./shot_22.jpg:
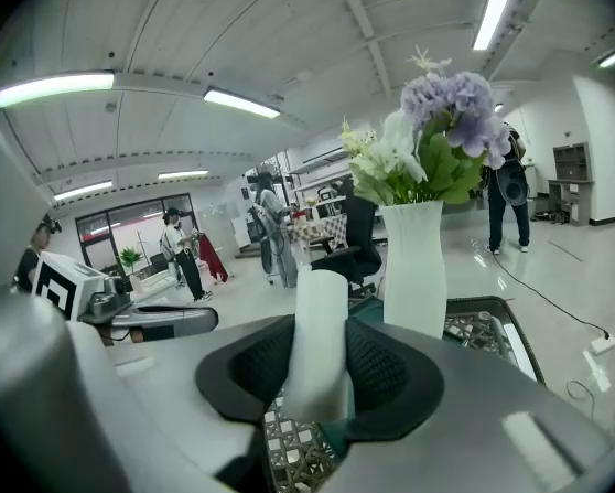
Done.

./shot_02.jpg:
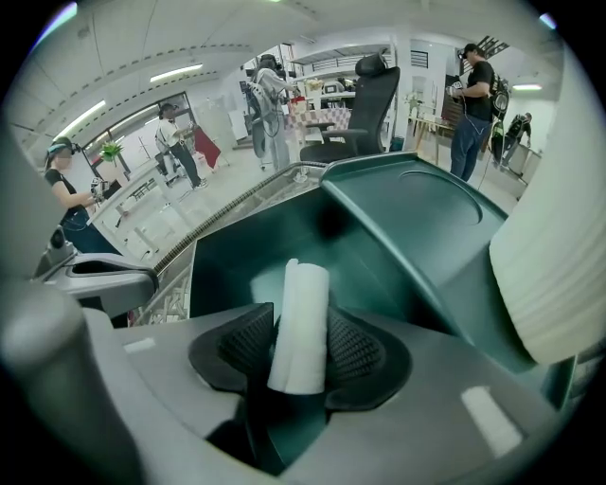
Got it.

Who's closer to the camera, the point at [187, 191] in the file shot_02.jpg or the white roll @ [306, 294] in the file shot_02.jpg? The white roll @ [306, 294] in the file shot_02.jpg.
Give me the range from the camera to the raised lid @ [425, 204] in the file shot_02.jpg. About 8.5 cm.
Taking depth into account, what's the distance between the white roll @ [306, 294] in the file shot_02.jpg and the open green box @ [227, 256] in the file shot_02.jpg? About 9.0 cm.
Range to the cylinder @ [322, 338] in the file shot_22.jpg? About 9.1 cm.
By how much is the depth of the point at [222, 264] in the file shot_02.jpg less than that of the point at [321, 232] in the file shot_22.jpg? 173.7 cm.
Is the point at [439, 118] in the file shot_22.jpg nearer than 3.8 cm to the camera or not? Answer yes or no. No.
